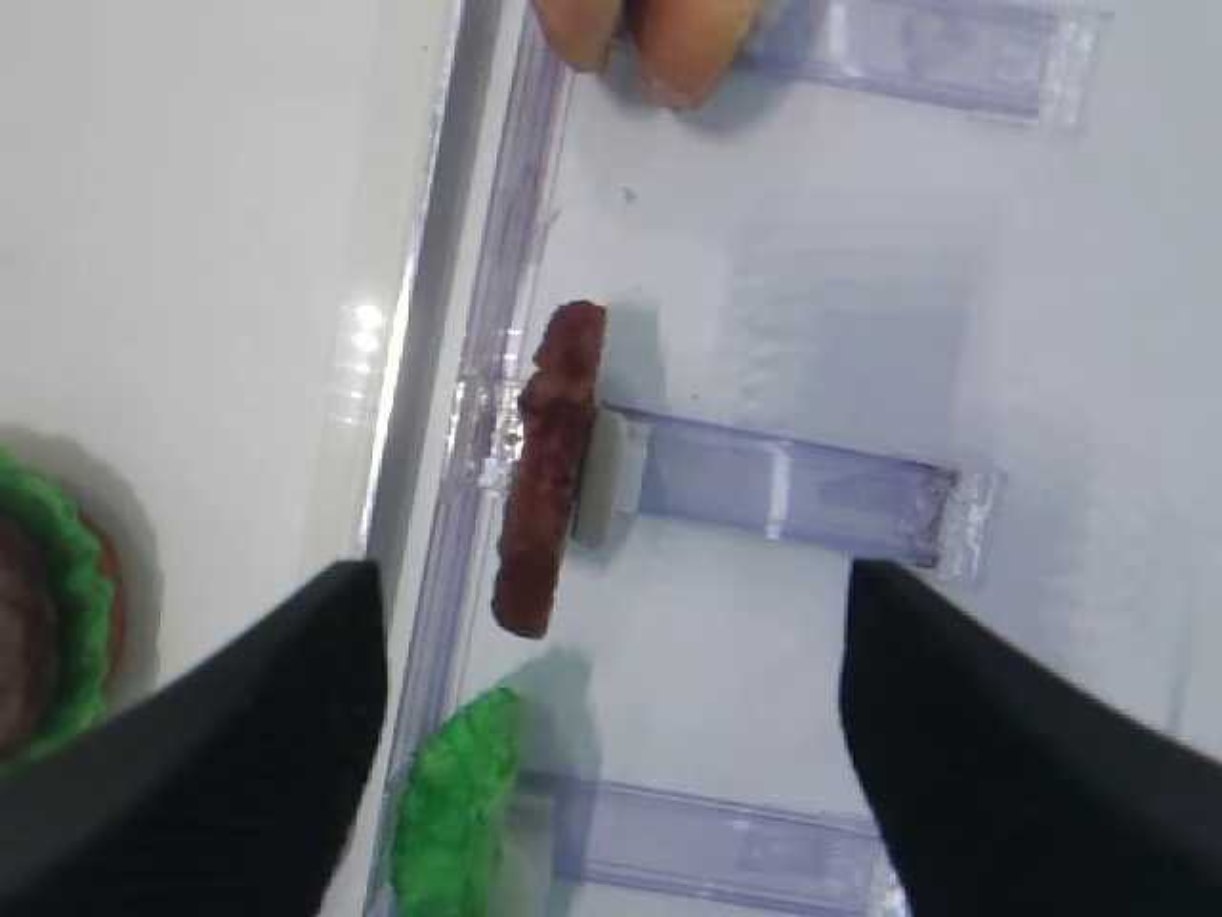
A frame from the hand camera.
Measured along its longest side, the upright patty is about 9 centimeters.
